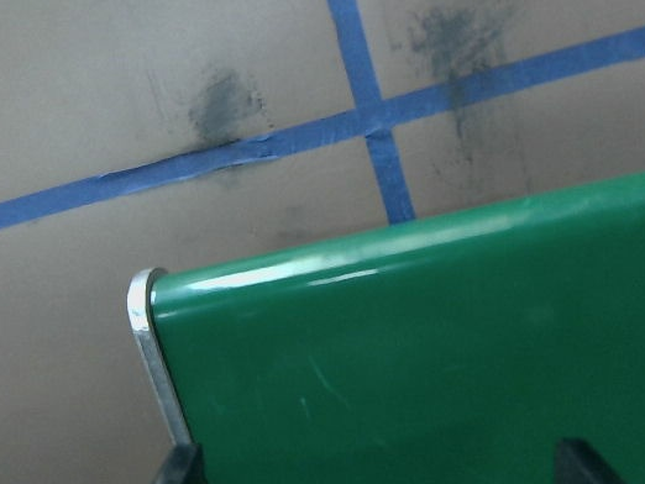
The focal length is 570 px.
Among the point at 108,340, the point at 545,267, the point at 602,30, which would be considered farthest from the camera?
the point at 108,340

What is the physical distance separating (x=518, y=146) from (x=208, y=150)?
0.117m

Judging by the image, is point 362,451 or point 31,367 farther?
point 31,367

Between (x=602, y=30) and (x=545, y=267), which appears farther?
(x=602, y=30)

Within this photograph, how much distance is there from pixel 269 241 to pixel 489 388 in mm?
105

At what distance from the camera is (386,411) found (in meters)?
0.166

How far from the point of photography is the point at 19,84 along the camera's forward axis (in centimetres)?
22.4

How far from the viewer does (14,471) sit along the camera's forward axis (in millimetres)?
270

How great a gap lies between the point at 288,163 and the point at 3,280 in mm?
134

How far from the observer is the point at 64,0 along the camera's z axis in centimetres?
21.4

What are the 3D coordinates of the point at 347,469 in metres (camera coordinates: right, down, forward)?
(0.008, 0.069, 0.172)

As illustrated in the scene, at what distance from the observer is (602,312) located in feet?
0.497

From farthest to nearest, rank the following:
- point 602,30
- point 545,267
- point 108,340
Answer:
point 108,340 > point 602,30 > point 545,267

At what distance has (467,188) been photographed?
215mm

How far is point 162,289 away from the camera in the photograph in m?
0.167

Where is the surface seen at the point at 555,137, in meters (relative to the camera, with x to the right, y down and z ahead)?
(0.085, -0.038, 0.207)

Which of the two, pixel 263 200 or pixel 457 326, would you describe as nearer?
pixel 457 326

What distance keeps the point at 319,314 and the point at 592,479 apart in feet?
0.253

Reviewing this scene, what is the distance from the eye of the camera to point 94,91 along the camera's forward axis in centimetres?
22.1

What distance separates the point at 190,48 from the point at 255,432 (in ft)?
0.455

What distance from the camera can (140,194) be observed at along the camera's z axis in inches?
9.03

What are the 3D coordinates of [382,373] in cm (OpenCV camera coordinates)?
(1.7, 3.8, 16.3)
